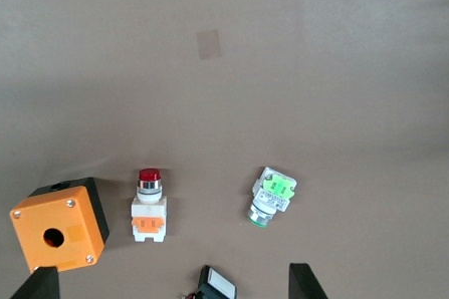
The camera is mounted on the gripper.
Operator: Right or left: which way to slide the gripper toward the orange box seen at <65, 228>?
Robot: Left
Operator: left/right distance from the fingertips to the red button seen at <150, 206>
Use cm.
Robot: Left 4.6 centimetres
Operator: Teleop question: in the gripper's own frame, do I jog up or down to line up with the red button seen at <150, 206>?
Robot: Down
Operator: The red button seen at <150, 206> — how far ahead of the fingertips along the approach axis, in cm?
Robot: Around 25.8 centimetres
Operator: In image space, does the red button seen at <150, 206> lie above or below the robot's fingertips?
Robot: Above
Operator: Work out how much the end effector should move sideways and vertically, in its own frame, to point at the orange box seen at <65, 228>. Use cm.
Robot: Left 12.7 centimetres / down 6.0 centimetres
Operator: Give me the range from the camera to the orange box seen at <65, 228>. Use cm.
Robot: Around 39.2 centimetres
